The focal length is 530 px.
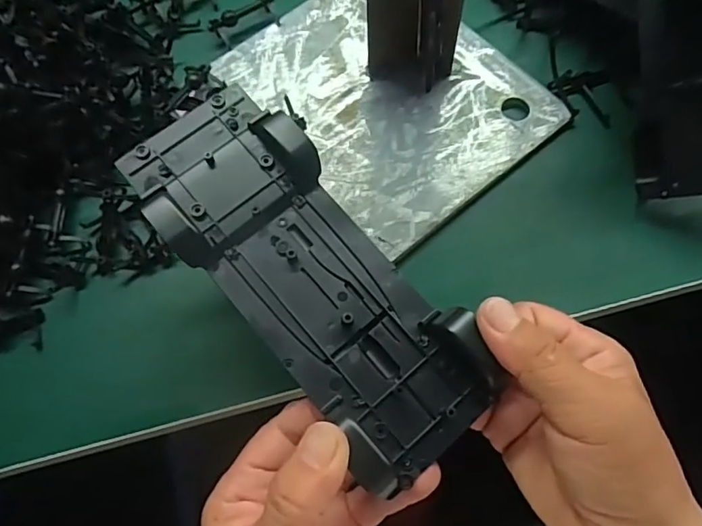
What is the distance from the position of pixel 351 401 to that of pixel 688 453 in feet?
3.56

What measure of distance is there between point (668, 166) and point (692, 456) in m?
0.97

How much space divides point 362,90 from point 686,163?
19.9 centimetres

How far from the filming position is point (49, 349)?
30.6cm

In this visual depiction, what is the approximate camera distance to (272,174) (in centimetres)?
25.1

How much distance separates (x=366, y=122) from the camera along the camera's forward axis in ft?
1.14

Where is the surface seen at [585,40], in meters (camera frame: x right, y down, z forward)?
(0.164, -0.156, 0.370)

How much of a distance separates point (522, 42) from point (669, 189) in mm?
149

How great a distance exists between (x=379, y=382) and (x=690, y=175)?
21.5 centimetres

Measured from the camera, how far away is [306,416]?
9.20 inches

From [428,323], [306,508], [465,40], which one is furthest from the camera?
[465,40]

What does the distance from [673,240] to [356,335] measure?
21.3 centimetres

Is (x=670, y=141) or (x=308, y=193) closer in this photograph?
(x=308, y=193)

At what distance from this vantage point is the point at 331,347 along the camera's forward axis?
0.23 metres

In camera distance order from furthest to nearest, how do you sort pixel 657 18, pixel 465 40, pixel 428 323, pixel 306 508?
1. pixel 465 40
2. pixel 657 18
3. pixel 428 323
4. pixel 306 508

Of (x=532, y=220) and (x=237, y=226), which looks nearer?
(x=237, y=226)

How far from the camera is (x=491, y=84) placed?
0.35 metres

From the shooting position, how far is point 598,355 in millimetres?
226

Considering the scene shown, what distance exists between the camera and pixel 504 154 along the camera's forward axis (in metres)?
0.33

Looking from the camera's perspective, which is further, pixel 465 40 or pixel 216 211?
pixel 465 40

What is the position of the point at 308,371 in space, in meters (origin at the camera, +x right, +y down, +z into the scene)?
(-0.019, 0.047, 0.230)

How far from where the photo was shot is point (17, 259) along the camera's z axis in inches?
12.30

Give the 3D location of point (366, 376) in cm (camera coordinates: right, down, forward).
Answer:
(0.7, 5.0, 23.1)
